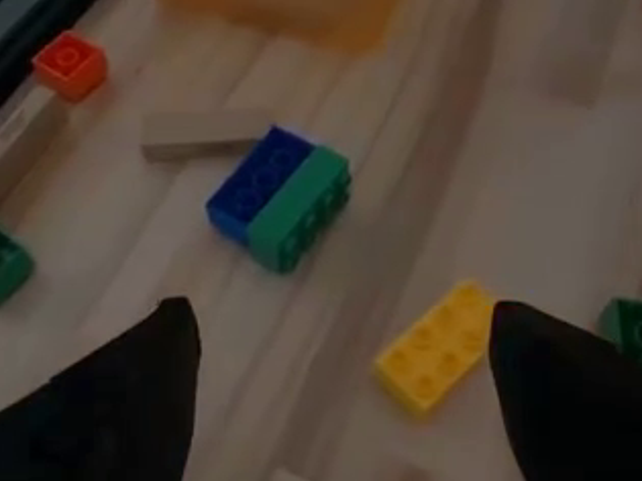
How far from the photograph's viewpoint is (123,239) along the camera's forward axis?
35.7 centimetres

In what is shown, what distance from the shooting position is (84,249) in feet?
1.161

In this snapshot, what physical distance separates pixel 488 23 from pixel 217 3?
7.19 inches

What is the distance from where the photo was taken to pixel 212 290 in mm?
342

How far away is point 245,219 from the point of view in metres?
0.338

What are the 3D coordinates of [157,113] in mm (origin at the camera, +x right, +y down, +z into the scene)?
(-97, -76, 386)

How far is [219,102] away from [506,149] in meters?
0.176

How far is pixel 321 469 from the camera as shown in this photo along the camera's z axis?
0.298 metres

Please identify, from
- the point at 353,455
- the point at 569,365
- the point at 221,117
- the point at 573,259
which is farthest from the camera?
the point at 221,117

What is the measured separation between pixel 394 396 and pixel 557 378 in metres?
0.231

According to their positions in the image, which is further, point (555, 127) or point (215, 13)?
point (215, 13)

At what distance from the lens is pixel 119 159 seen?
1.259 ft

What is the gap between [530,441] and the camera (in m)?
0.096

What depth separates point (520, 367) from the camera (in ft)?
0.322

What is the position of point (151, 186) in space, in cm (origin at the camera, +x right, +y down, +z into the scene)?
(-9.7, -3.1, 37.5)

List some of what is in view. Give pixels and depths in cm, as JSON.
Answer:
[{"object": "yellow block", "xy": [439, 345], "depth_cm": 30.8}]

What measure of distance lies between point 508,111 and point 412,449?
21.4 cm

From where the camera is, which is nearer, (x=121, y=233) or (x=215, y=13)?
(x=121, y=233)
